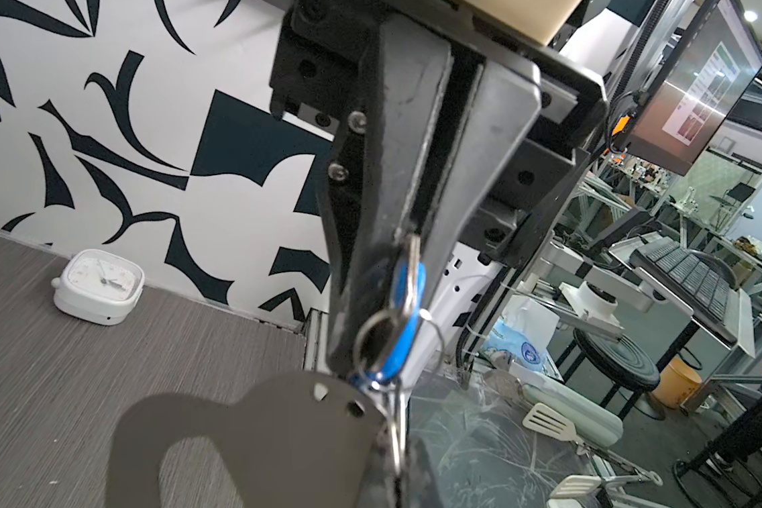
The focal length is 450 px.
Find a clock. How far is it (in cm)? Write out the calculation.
Pixel: (98, 284)
Edges: (85, 321), (108, 252)
Apparent size = √((108 − 85)² + (321 − 252)²) = 73 px
Real size ≈ 9.2 cm
Depth = focal length × real size / apparent size = 450 × 9.2 / 73 = 56.7 cm
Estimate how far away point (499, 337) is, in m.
0.906
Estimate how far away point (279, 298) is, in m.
0.795
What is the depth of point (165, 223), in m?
0.722
